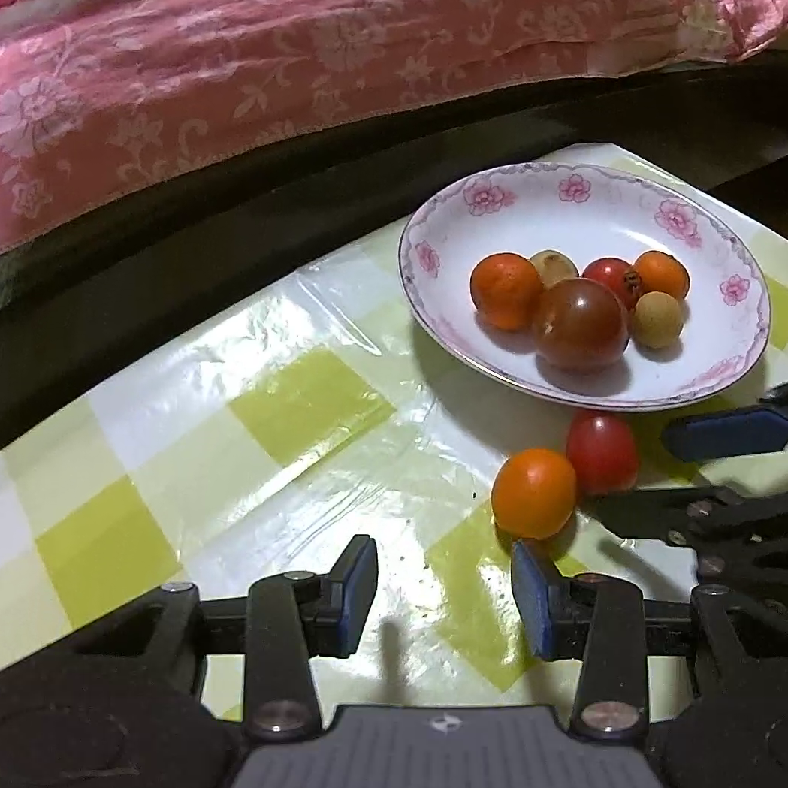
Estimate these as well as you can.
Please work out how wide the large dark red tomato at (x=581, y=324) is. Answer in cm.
Close to 3.8 cm.
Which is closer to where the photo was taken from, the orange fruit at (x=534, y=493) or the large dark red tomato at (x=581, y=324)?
the orange fruit
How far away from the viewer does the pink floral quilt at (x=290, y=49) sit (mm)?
Roughly 228 mm from the viewpoint.
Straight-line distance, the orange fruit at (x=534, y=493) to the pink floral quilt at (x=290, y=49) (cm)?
It comes to 24.0 cm.
